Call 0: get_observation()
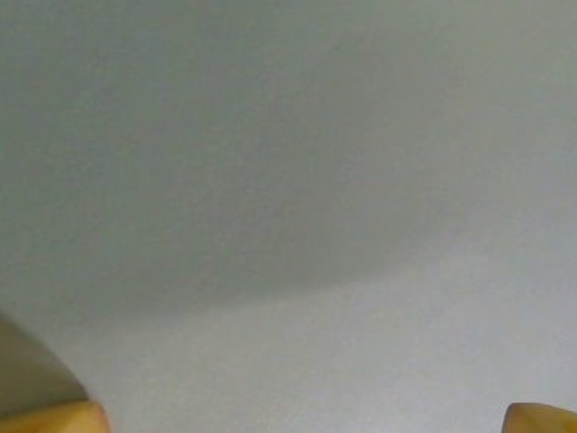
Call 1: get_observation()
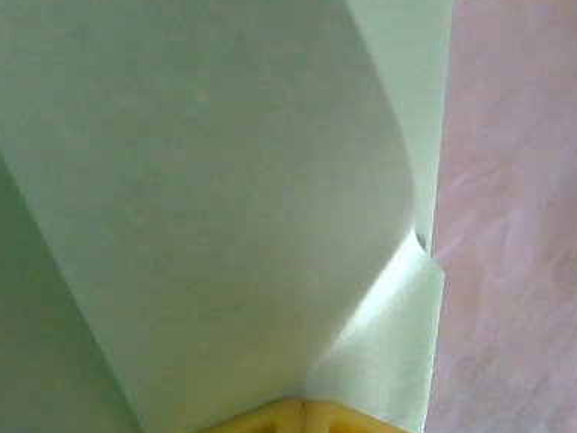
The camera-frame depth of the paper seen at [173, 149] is 65 mm.
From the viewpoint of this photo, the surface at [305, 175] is 80 mm away.
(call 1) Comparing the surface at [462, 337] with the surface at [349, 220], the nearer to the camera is the surface at [349, 220].
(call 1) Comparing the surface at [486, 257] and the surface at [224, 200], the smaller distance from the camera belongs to the surface at [224, 200].
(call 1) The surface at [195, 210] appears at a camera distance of 70 mm.
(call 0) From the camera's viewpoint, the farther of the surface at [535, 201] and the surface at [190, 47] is the surface at [535, 201].
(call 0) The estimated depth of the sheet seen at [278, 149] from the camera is 95 mm.
